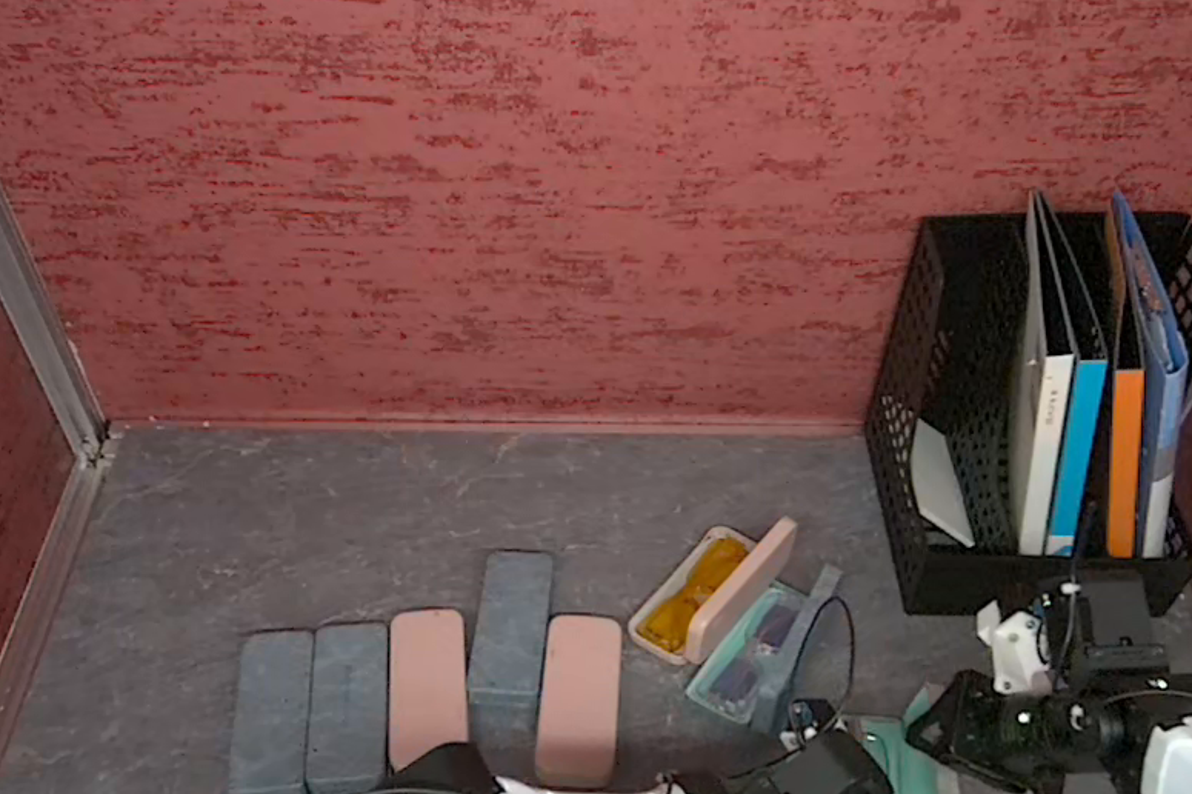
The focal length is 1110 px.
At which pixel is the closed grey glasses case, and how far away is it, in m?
(276, 670), 0.999 m
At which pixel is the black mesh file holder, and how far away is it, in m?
(940, 431), 1.219 m
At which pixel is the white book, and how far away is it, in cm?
(1042, 400), 89.7 cm
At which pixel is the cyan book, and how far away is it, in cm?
(1078, 485), 96.2 cm
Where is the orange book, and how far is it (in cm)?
(1125, 397), 89.4 cm
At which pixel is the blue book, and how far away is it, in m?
(1163, 390), 0.867 m
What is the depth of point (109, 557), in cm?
112.0
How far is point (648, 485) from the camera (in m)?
1.192
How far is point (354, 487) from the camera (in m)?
1.188
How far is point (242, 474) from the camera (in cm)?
119.4
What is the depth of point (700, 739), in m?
0.986
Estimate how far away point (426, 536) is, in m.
1.143
